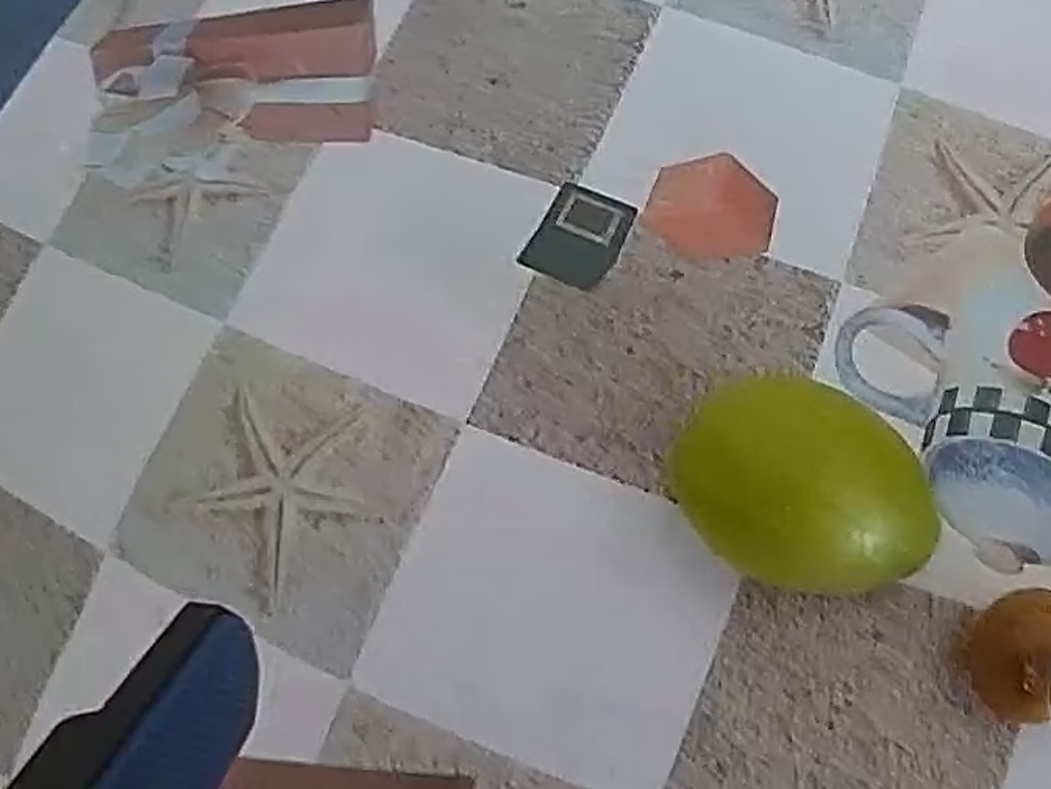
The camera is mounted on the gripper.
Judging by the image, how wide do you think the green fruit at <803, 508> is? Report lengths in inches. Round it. Around 2 inches, I'd say.
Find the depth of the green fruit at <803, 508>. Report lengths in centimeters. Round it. Close to 17 centimeters.
